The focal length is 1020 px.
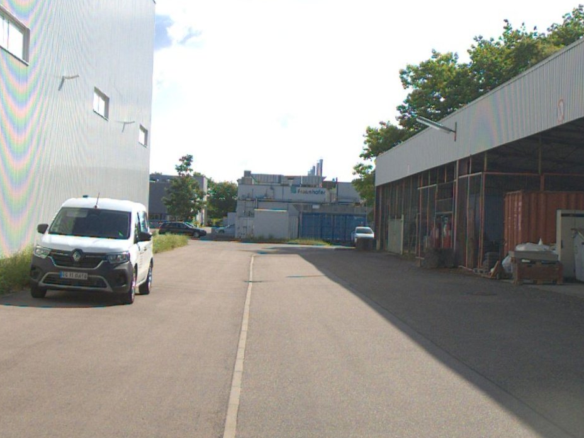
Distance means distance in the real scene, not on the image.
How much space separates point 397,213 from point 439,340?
43.1m

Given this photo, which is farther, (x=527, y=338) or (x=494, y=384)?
(x=527, y=338)

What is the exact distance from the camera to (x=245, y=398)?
9258 mm

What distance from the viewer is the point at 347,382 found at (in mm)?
10089

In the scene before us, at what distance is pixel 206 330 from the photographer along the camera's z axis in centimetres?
1474

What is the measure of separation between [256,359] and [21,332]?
3.30m

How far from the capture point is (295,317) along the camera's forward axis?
17.1 meters

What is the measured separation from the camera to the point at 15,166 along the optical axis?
28.8 m

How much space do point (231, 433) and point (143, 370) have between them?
9.97 ft

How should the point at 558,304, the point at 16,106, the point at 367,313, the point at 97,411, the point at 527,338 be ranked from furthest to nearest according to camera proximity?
1. the point at 16,106
2. the point at 558,304
3. the point at 367,313
4. the point at 527,338
5. the point at 97,411

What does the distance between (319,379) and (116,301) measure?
901cm

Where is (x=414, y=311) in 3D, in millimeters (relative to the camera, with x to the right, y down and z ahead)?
(2197, 1581, 18263)

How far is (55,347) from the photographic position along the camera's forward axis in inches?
469

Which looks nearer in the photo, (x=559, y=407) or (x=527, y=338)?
(x=559, y=407)

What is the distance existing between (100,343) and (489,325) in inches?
249

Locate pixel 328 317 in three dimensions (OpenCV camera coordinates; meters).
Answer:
(0.61, 1.58, 17.08)

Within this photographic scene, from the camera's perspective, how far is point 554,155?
1952 inches

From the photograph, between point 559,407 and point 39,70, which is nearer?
point 559,407

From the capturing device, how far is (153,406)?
28.3 ft

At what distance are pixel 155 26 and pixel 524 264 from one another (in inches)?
1630

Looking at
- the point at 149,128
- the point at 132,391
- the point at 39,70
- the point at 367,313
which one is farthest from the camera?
the point at 149,128

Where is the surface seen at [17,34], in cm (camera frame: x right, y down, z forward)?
(-792, -507, 2932)

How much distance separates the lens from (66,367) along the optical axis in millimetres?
10438
